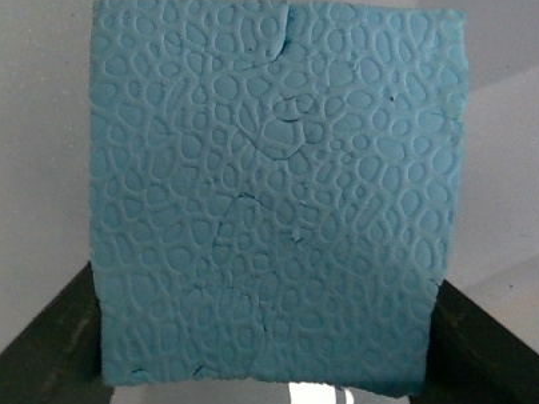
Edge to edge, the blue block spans 5.4 centimeters.
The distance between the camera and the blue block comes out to 7.9 centimeters.
